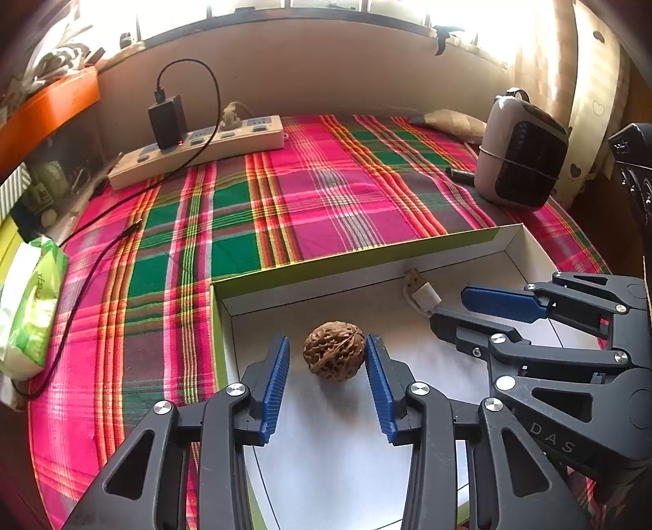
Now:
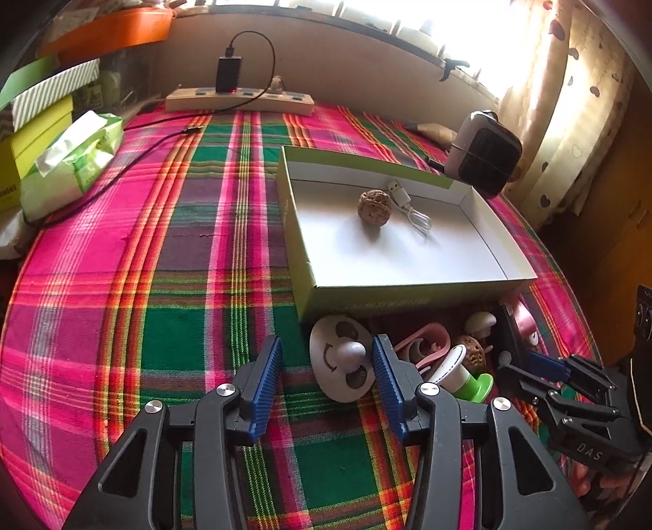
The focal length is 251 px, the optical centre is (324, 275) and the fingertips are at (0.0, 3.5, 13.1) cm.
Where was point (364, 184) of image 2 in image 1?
[356, 286]
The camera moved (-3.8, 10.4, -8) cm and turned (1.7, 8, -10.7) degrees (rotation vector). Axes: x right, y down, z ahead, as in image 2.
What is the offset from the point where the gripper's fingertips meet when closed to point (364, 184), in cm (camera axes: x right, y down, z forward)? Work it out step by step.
Same point in image 1: (356, 286)
Lens distortion: small
Without the rotation = (356, 286) rotated by (-1.7, -8, 10.7) degrees = (318, 296)
Parallax in y = 296 − 184 = 112 px
Pixels from centre = 296 − 275 = 21 px
Depth = (focal length × move down − pixels from centre × move ahead) ÷ parallax = (251 × 10.4 − 21 × (-8)) ÷ 112 = (2610.4 − (-168)) ÷ 112 = 2778.4 ÷ 112 = 24.8 cm
Right of the camera ≈ 4.2 cm
Down from the camera ≈ -9.4 cm
From the fingertips = (right, down, depth) − fingertips = (4.2, -9.4, 24.8) − (0.0, 3.5, 13.1) = (4.2, -12.9, 11.7) cm
Would closing now pinch that exact spot? no
